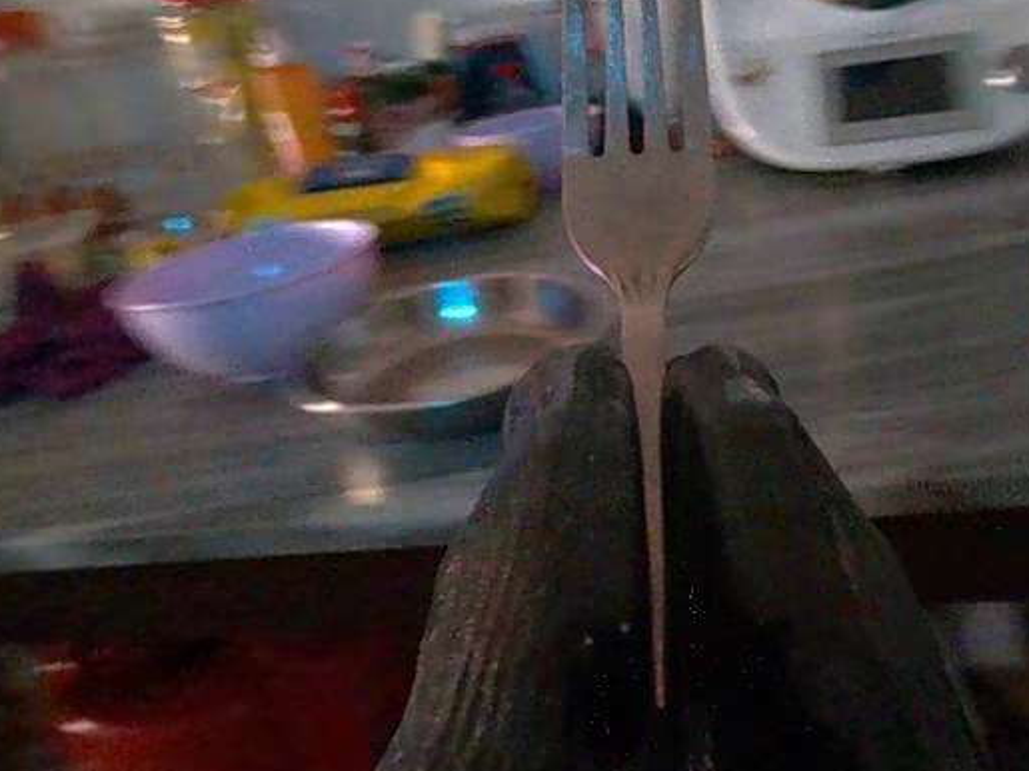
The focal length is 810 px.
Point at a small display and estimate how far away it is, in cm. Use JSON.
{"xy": [898, 88], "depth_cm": 59.5}
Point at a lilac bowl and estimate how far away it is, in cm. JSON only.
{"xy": [240, 308], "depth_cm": 39.7}
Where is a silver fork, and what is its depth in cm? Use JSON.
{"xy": [636, 208], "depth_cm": 11.3}
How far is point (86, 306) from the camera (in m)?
0.519
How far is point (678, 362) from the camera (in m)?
0.096
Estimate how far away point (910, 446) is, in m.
0.297
